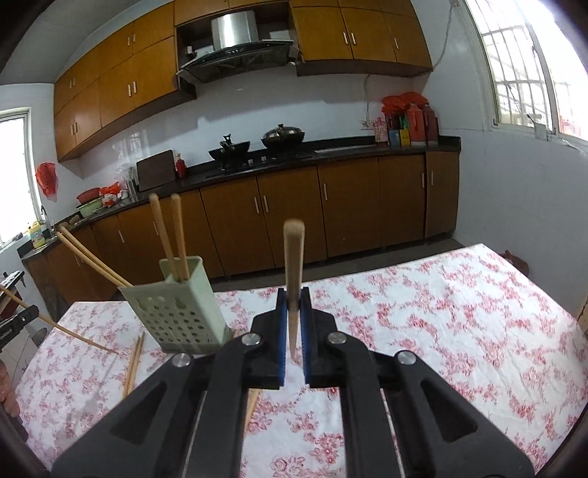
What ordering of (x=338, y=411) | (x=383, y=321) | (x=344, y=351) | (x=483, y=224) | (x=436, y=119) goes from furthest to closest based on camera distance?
(x=436, y=119), (x=483, y=224), (x=383, y=321), (x=338, y=411), (x=344, y=351)

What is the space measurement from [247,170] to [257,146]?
575mm

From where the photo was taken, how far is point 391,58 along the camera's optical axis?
120.1 centimetres

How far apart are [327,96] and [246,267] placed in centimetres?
156.7

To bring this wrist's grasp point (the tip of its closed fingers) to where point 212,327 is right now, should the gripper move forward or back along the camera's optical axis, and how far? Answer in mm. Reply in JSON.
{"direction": "forward", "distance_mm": 158}

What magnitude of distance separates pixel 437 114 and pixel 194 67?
1.964 metres

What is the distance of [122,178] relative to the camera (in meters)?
1.685

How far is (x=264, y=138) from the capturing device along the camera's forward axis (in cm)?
149.7

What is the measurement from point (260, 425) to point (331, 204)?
137.0cm

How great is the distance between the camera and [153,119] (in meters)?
1.593

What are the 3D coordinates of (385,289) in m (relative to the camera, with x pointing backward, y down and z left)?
(-0.392, 0.093, -0.173)

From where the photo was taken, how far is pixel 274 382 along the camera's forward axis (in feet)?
0.199

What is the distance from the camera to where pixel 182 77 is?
1.233m

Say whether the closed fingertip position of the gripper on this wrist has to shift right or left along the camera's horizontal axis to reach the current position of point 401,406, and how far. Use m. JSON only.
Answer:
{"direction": "right", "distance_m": 0.030}

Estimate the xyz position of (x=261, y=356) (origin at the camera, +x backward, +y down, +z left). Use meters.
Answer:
(-0.070, 0.040, 0.011)

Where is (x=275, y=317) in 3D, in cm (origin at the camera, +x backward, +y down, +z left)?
(-9.5, 3.4, 0.8)

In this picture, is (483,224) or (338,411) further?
(483,224)

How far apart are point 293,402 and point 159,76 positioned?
1.971 meters

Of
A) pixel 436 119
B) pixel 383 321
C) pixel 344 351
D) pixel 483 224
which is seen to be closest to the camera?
pixel 344 351

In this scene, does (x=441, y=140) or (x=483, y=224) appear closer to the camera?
(x=483, y=224)

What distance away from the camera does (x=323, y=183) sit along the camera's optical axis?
54.91 inches

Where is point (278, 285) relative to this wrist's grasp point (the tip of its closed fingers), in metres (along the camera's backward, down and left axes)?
(-1.404, 0.276, 0.102)

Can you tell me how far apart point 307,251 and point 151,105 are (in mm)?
1714

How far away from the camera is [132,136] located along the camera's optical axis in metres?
1.626

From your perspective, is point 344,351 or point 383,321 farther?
point 383,321

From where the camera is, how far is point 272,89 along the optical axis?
160.1 centimetres

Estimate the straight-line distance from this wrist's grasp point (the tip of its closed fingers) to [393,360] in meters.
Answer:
0.074
